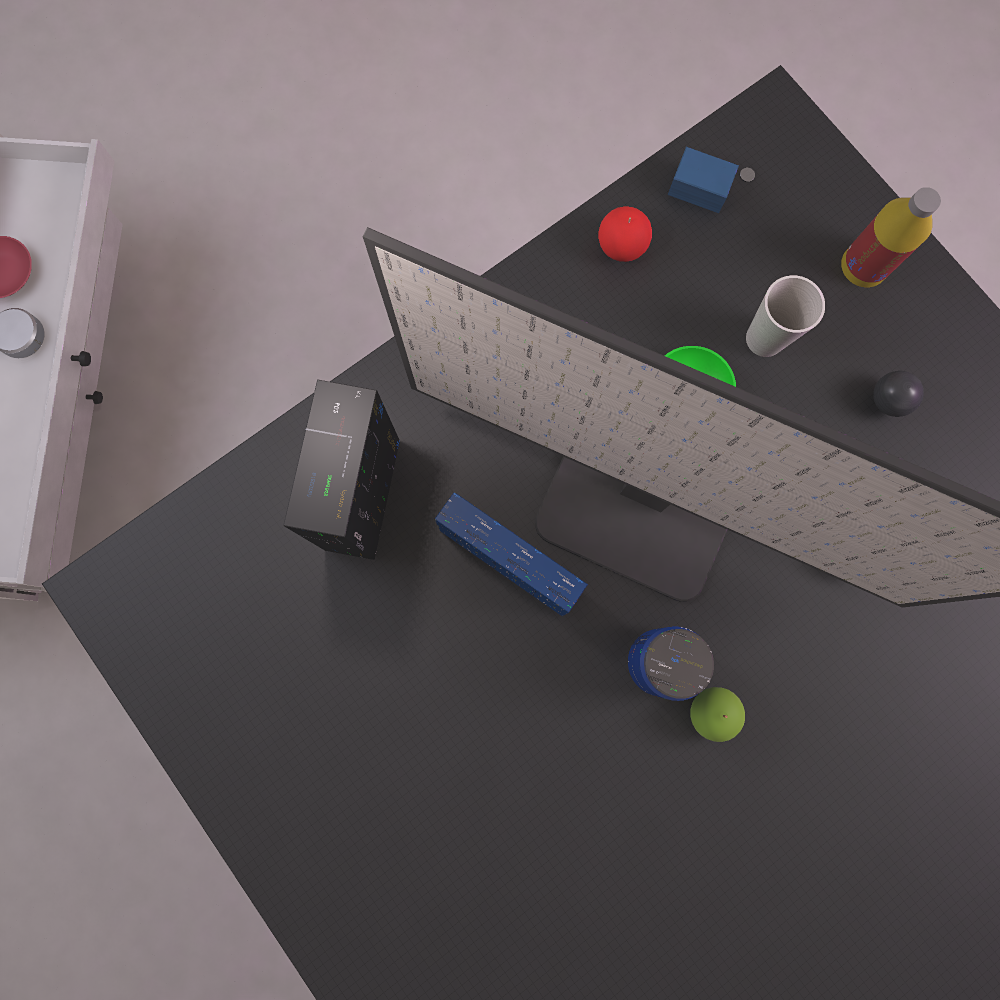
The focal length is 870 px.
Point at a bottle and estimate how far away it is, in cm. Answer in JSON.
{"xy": [890, 238], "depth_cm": 101.1}
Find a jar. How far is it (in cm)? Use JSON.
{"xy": [671, 663], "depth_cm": 92.8}
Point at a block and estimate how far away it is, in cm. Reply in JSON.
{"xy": [703, 180], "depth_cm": 110.5}
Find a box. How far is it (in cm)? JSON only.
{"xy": [509, 555], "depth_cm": 96.2}
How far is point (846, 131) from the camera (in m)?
2.046
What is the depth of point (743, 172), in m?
1.150
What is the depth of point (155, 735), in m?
1.023
